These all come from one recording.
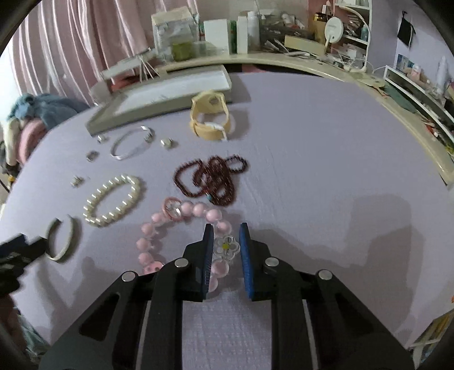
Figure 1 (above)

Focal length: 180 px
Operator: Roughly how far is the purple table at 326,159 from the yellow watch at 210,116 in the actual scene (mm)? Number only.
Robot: 173
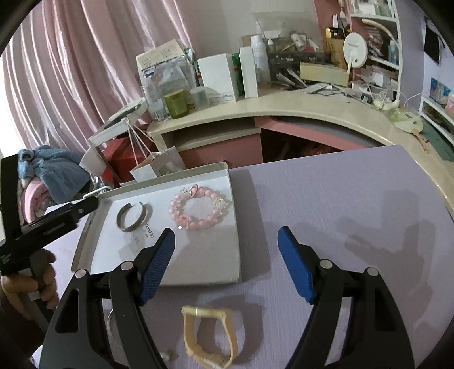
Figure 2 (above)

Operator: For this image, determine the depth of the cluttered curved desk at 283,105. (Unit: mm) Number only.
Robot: 508
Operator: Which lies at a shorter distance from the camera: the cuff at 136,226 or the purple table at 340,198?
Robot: purple table
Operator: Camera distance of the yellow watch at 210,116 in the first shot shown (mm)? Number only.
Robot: 249
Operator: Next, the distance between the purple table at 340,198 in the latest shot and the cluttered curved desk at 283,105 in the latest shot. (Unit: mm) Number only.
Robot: 402
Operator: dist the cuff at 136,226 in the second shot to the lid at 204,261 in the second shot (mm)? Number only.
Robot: 141
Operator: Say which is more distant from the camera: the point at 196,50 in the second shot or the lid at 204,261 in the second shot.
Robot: point at 196,50 in the second shot
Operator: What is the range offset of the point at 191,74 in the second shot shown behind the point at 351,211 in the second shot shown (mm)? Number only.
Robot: 347
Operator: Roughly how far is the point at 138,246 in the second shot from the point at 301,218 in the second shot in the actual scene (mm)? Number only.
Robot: 243
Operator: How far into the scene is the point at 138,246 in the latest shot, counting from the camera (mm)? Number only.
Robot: 236
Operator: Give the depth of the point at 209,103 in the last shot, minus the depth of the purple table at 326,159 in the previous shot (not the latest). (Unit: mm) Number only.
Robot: 427
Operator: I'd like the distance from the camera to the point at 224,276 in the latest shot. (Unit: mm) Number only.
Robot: 184
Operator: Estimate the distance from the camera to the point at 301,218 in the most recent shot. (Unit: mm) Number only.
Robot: 217
